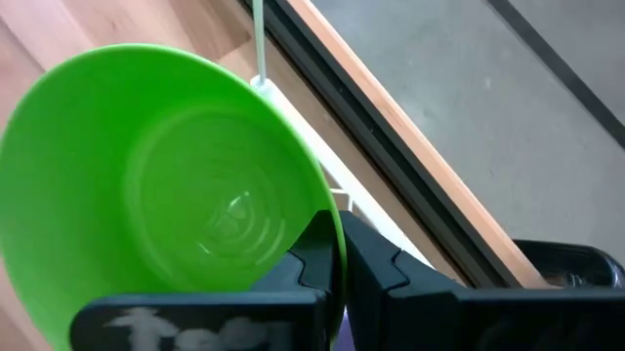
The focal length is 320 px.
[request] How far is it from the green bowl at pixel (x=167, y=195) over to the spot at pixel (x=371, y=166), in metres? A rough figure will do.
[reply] I'd say 0.12 m.
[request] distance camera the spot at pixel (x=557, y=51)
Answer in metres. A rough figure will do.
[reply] The depth is 1.23 m.
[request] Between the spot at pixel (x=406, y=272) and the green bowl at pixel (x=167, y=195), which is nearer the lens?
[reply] Closer: the spot at pixel (x=406, y=272)
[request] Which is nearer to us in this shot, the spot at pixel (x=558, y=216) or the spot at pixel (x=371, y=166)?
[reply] The spot at pixel (x=371, y=166) sits closer.
